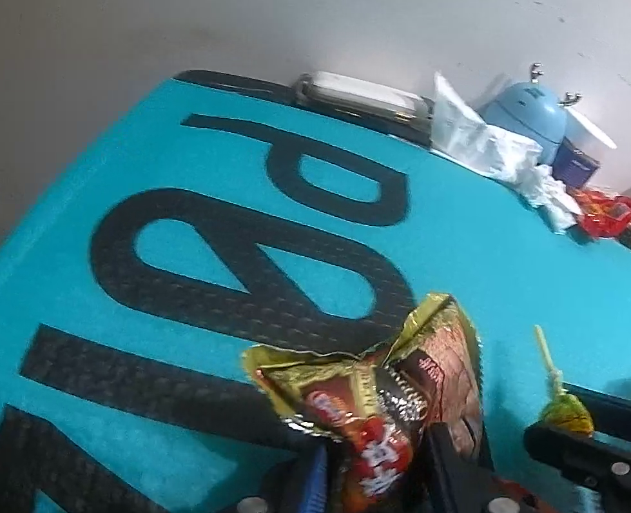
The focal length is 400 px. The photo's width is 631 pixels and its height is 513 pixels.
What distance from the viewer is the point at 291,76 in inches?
15.60

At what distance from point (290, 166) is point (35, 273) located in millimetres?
172

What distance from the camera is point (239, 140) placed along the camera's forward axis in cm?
27.2

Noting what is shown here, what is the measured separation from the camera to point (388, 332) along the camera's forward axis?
189mm

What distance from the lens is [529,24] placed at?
1.075 ft

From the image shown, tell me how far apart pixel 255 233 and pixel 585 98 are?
0.424 m

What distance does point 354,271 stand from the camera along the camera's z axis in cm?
21.3

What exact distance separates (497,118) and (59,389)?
1.363 ft

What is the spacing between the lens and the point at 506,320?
22.2cm

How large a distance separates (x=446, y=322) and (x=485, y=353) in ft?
0.279

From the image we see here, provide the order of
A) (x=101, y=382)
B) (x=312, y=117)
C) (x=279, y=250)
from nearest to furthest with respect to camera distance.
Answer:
(x=101, y=382) < (x=279, y=250) < (x=312, y=117)

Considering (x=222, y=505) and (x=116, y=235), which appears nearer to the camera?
(x=222, y=505)

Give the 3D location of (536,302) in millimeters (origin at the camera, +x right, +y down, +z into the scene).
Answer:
(154, 28, 245)

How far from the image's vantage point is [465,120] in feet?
1.100

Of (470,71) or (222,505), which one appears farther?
(470,71)

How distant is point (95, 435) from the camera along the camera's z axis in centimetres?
11.7

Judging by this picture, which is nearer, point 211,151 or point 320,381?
point 320,381

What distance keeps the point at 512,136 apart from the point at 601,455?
1.031ft

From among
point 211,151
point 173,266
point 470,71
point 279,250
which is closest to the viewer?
point 173,266

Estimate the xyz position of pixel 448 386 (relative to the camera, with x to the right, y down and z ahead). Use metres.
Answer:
(0.042, 0.041, 0.116)

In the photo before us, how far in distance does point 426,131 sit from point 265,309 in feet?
0.876

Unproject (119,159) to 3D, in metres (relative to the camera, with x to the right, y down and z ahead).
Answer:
(-0.124, -0.065, 0.224)

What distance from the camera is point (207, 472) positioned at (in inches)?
4.77
